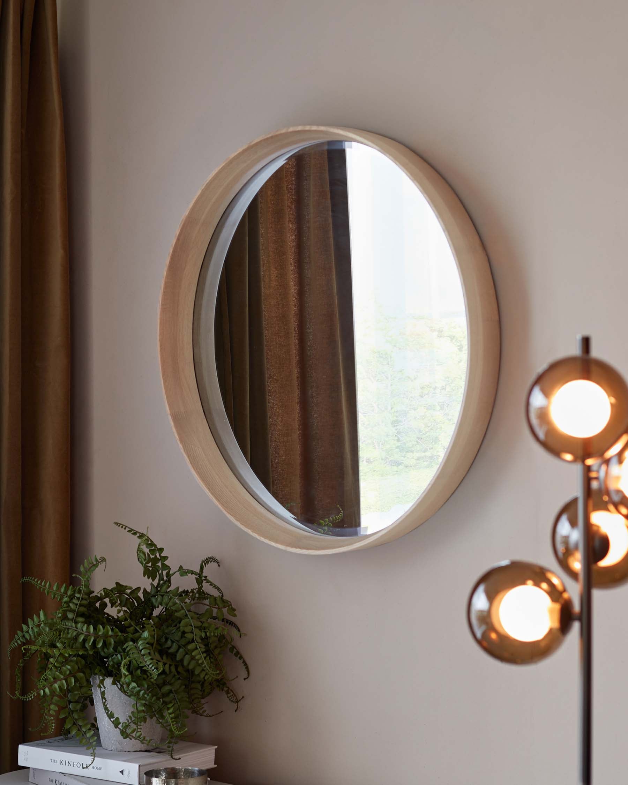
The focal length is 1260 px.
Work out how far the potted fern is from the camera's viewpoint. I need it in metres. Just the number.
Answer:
1.95
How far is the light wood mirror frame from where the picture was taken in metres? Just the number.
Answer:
2.18
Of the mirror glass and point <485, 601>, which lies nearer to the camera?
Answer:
point <485, 601>
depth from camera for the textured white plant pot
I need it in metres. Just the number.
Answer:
2.02
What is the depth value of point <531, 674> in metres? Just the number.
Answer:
1.80
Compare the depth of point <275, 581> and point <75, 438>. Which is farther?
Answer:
point <75, 438>
